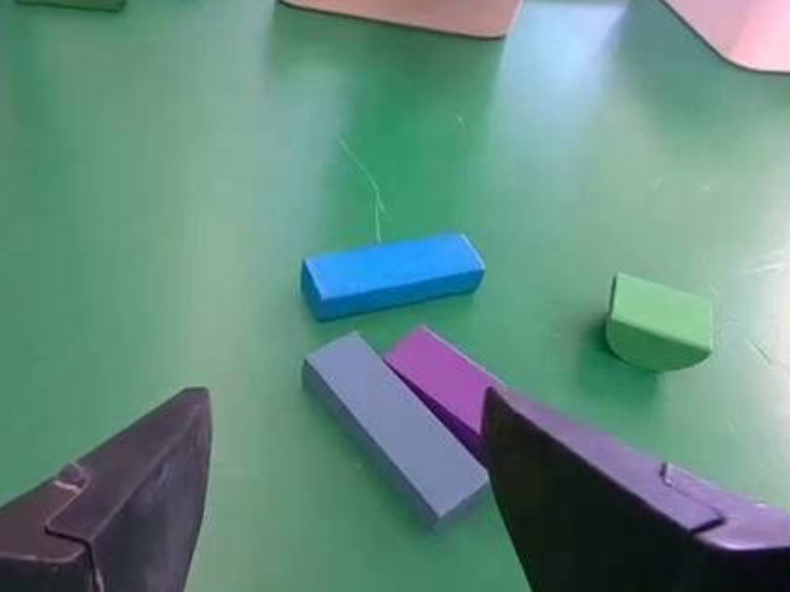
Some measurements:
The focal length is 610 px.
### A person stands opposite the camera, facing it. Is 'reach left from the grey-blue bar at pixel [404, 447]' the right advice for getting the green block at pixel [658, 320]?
Yes

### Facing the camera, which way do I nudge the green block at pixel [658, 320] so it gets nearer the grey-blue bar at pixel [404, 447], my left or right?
Right

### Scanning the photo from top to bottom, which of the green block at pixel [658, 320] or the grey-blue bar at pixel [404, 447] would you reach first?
The green block

